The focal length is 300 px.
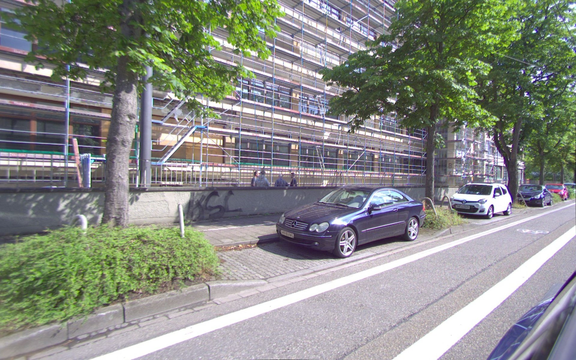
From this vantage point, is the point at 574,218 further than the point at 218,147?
No

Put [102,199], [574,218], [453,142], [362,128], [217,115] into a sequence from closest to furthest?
[102,199] < [574,218] < [217,115] < [362,128] < [453,142]

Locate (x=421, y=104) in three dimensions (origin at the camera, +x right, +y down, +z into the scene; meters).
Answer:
(4.60, -2.34, 9.99)

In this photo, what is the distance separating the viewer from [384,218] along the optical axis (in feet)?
22.6

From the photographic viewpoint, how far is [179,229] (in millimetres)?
7733

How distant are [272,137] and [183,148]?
5879mm

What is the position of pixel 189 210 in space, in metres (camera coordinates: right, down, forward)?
(-2.80, 0.95, 8.80)

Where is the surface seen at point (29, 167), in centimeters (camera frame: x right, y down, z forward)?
(-561, -20, 656)

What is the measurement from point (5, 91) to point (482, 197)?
20732 mm

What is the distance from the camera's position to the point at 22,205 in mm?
6428

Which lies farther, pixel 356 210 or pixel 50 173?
pixel 50 173

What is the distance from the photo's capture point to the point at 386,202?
8.09m

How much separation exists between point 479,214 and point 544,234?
454 centimetres

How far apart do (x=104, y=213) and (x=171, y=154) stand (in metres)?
10.7

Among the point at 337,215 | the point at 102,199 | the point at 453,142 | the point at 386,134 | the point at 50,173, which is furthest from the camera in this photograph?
the point at 453,142

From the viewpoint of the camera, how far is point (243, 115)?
2051 cm

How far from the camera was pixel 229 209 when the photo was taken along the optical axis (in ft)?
31.8

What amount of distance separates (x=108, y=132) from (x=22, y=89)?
3.66 metres

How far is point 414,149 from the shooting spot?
36191 millimetres

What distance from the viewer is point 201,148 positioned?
18839 mm

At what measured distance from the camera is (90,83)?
385 cm

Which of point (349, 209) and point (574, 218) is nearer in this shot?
point (349, 209)

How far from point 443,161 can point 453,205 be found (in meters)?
29.5
